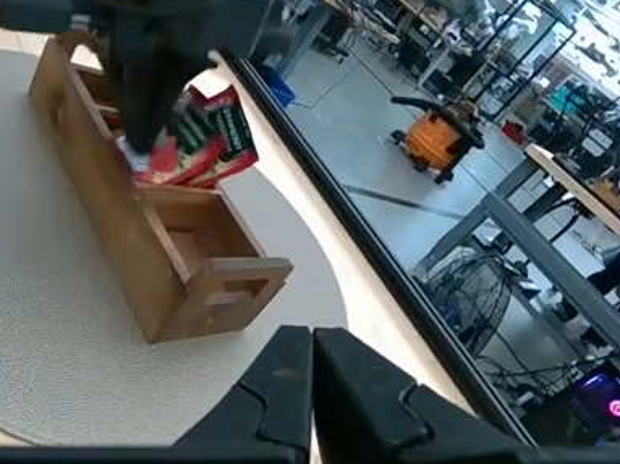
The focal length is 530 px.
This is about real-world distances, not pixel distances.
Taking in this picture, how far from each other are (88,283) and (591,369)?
2.360m

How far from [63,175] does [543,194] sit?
2.785 metres

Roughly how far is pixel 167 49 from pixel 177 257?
0.113 metres

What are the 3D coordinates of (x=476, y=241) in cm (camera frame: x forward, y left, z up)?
(285.3, -87.0, -5.4)

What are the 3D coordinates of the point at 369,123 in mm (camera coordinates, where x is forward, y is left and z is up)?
(4297, -468, 869)

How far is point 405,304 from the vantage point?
0.507 meters

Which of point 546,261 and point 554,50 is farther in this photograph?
point 554,50

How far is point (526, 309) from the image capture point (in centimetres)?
288.5

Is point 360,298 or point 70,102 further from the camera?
point 360,298

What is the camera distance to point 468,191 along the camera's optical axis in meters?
4.495

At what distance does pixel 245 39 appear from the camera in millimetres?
280

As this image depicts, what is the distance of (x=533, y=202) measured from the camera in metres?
2.813

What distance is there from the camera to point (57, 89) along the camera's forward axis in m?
0.357

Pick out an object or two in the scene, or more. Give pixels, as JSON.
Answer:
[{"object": "tray", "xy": [159, 222]}]

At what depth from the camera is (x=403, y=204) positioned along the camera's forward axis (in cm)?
339.5

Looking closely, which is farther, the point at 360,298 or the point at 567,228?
the point at 567,228

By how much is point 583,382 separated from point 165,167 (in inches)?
90.24

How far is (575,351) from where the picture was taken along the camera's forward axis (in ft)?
8.805
